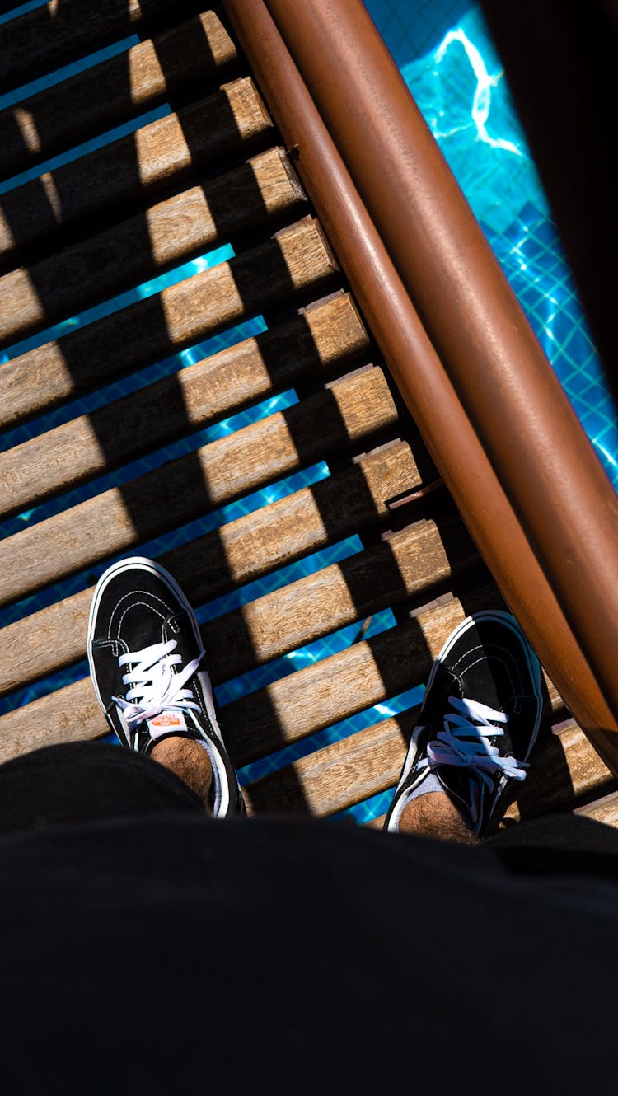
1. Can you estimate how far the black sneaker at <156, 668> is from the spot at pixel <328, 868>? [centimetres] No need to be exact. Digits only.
49
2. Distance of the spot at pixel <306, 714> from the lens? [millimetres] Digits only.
894
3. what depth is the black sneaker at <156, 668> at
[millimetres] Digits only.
914
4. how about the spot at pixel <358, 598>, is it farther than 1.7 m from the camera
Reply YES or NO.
NO
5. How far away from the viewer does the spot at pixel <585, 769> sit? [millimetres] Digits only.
886
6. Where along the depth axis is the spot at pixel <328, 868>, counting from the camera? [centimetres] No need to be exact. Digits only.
45
